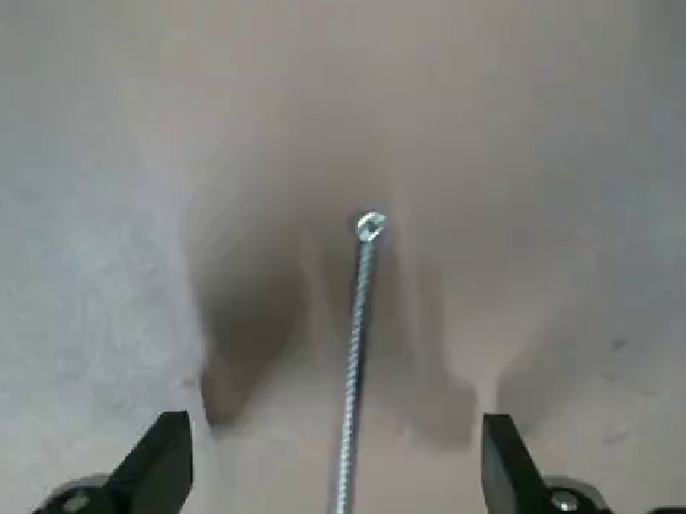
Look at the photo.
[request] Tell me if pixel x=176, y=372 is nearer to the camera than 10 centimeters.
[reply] No
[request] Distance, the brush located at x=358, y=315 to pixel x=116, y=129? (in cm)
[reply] approx 7.6 centimeters
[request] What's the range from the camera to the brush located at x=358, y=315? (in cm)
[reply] That's 14.8 centimeters.
